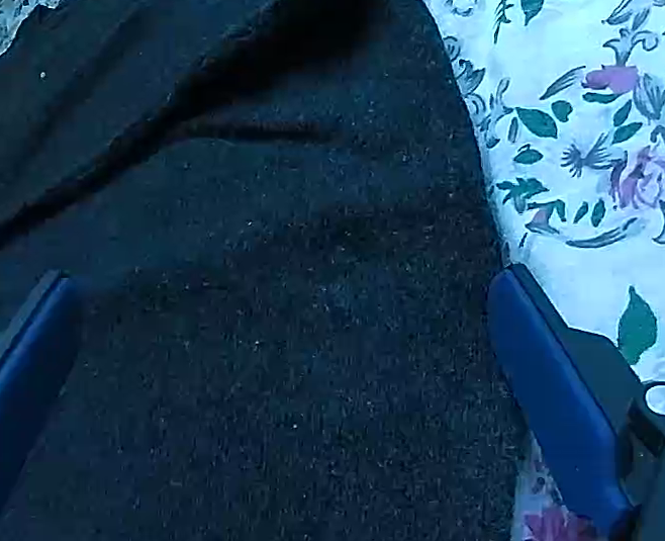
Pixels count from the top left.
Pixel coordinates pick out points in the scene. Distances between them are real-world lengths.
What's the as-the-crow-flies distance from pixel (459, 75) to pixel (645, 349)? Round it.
9 centimetres

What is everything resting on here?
It's resting on a white cloth printed with flowers and leaves.

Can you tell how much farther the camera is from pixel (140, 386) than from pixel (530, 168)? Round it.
5 centimetres

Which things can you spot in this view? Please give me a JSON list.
["dark fabric", "white floral cloth", "gripper jaws with blue pads"]

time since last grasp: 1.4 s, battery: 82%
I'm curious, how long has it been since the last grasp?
It has been 1.4 seconds since the last grasp.

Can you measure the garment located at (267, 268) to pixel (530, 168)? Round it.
8 centimetres

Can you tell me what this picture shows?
A close-up of a dark, slightly creased piece of fabric lying on a white floral cloth, with a gripper's two blue-padded jaws at the left and right edges.

